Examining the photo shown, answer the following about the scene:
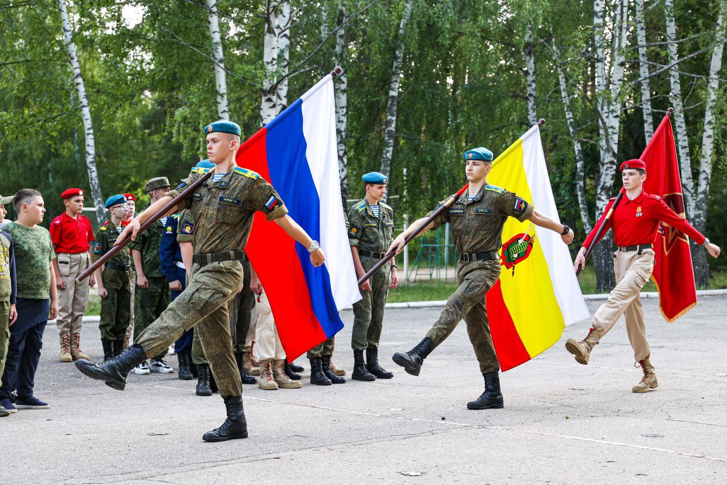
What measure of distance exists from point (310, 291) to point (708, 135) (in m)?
17.2

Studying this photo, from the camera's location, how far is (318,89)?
8.27m

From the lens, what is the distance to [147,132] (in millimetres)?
38829

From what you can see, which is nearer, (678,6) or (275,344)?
(275,344)

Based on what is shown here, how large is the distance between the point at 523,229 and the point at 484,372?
163 centimetres

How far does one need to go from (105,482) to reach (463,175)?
1912 centimetres

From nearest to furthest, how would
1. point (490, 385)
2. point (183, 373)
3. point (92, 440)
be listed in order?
point (92, 440), point (490, 385), point (183, 373)

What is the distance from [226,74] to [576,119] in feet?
36.2

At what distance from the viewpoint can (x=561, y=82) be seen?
23.7m

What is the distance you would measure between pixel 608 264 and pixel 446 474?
18.0 m

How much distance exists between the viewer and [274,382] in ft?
27.9

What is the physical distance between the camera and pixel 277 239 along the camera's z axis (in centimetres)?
767

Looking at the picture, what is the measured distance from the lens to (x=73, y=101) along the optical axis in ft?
79.0

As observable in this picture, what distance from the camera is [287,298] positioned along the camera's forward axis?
24.8 feet

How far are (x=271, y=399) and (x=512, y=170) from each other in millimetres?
3016

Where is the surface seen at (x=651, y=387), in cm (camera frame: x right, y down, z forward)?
(250, 125, 810)

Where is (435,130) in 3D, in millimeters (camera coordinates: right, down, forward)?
(1813, -2811, 23533)

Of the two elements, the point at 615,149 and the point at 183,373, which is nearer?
the point at 183,373

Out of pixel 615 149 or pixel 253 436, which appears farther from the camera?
pixel 615 149

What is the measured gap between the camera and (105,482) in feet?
16.0

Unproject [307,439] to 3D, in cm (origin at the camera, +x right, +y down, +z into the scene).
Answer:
(-36, 127, 605)

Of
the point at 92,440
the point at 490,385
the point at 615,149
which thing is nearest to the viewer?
the point at 92,440

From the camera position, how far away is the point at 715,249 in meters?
8.32
